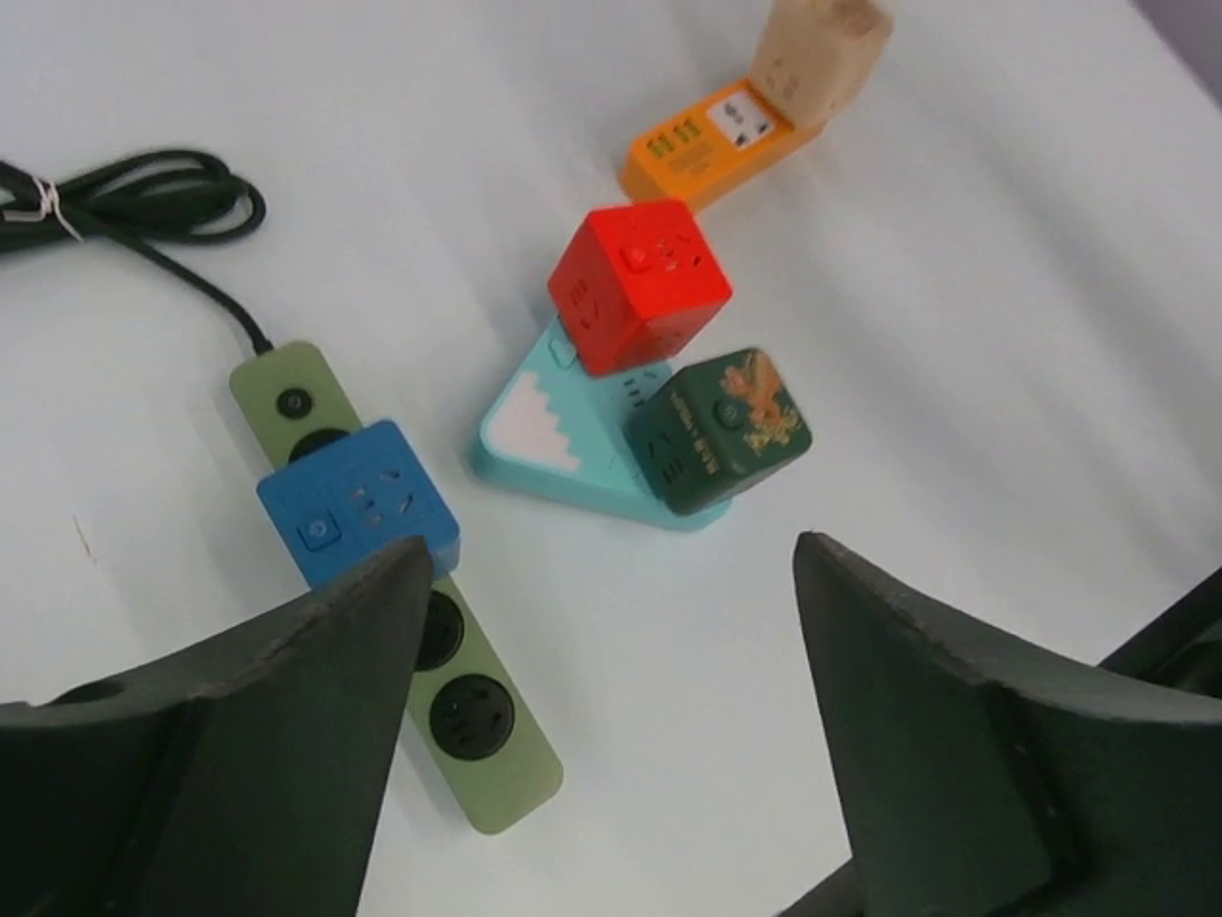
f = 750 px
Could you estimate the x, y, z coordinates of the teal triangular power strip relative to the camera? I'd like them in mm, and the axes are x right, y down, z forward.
(-34, -12, 367)
